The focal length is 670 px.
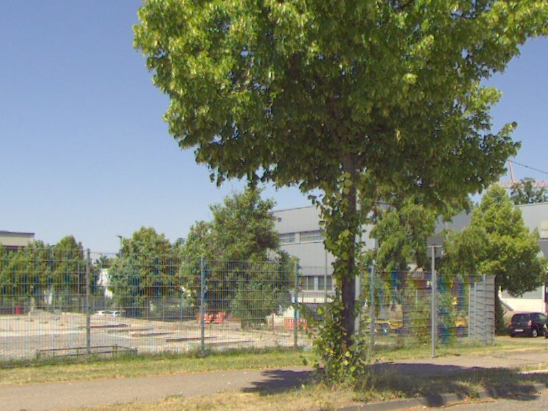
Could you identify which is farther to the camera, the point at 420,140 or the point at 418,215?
the point at 418,215

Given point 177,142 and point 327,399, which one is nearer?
point 327,399

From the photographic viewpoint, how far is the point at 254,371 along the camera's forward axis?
35.3ft

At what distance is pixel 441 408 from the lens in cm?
755

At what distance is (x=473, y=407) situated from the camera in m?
7.65

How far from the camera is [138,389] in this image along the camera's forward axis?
8.60 metres

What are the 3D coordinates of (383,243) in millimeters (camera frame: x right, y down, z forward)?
(4812, 1625, 29470)

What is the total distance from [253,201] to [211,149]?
33.3 m

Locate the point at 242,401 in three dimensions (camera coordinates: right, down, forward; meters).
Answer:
(-0.35, 2.06, 7.17)

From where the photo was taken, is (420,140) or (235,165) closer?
(235,165)

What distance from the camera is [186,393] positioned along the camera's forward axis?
802 cm

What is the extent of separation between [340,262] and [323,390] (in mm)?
2082

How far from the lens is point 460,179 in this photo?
9.94m

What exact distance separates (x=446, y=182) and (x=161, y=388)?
16.0 ft

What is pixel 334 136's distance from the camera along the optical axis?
8.82 metres

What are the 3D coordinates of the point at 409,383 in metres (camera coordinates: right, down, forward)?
(1.72, 2.16, 8.31)

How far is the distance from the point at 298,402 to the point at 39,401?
3.07 meters

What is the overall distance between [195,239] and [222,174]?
3195 cm

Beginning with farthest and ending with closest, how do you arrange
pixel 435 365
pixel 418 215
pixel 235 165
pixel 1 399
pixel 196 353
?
pixel 418 215 > pixel 196 353 > pixel 435 365 > pixel 235 165 > pixel 1 399

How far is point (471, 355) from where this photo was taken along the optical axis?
14.1 m

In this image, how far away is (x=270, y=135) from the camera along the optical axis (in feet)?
29.3

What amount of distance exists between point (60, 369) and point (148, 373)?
155cm

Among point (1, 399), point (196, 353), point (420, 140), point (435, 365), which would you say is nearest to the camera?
point (1, 399)
